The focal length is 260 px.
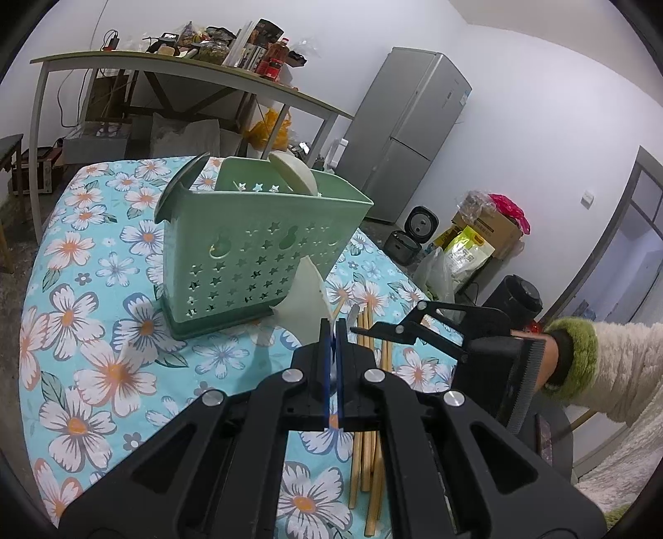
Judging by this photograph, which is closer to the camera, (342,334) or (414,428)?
(414,428)

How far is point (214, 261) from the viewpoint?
0.169 metres

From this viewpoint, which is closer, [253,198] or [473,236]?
[253,198]

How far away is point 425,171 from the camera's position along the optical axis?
2270mm

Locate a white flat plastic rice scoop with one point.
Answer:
(304, 298)

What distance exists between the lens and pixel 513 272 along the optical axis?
170.6 cm

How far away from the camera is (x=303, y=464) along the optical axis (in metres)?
0.148

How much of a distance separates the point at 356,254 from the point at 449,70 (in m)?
2.100

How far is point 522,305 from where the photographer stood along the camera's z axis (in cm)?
130.8

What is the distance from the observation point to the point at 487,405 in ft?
0.362

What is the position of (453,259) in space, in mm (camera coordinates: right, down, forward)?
(820, -28, 1605)

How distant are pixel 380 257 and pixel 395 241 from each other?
141.4cm

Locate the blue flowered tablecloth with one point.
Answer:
(83,290)

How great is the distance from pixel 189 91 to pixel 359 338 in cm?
177.8

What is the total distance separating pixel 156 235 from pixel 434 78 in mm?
2162

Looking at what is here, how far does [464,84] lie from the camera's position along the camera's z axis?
64.52 inches

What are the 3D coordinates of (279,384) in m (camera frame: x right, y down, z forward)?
(-0.017, 0.039, 0.074)

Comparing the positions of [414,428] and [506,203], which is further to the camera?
[506,203]

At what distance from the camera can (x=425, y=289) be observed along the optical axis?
1.434 metres
